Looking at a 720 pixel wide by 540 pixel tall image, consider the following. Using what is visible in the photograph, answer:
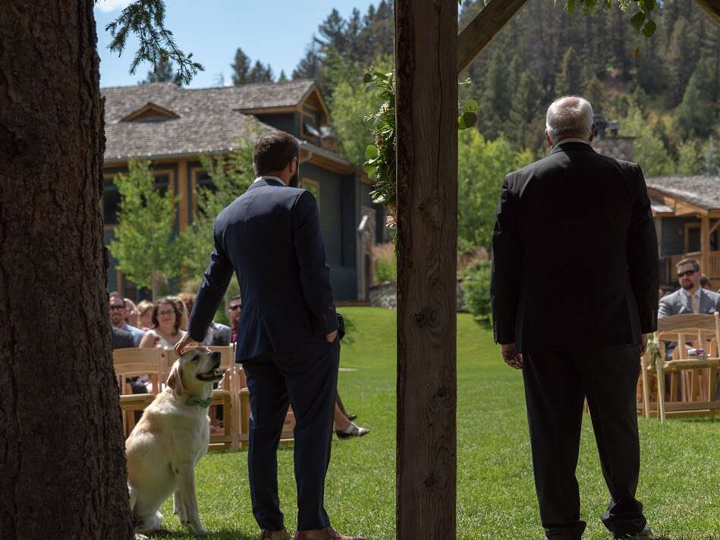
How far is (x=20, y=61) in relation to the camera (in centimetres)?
369

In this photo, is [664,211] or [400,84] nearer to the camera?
[400,84]

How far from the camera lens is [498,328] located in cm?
487

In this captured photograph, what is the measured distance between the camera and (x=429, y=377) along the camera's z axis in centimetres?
407

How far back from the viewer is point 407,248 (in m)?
4.09

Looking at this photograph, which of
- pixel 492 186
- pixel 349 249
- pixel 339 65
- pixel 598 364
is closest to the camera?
pixel 598 364

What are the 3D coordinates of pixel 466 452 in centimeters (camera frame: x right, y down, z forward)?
(95, 162, 895)

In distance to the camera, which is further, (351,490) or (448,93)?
(351,490)

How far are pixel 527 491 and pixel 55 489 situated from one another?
397 cm

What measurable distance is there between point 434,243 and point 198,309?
2.00m

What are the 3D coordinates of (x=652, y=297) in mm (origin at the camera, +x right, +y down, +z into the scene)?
(1408, 133, 4838)

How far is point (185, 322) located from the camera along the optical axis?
1102cm

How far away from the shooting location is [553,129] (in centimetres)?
507

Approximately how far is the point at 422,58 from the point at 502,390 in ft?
43.9

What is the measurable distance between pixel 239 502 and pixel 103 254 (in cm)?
373

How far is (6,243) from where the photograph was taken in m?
3.65

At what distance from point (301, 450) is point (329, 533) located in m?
0.44

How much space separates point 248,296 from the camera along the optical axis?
5.26 meters

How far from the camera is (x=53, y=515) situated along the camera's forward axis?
3.67m

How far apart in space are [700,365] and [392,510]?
5597 mm

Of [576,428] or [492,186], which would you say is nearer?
[576,428]

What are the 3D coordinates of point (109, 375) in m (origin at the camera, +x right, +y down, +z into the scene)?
(-0.97, 0.41, 3.90)

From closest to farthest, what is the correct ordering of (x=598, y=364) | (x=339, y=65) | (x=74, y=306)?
(x=74, y=306) → (x=598, y=364) → (x=339, y=65)
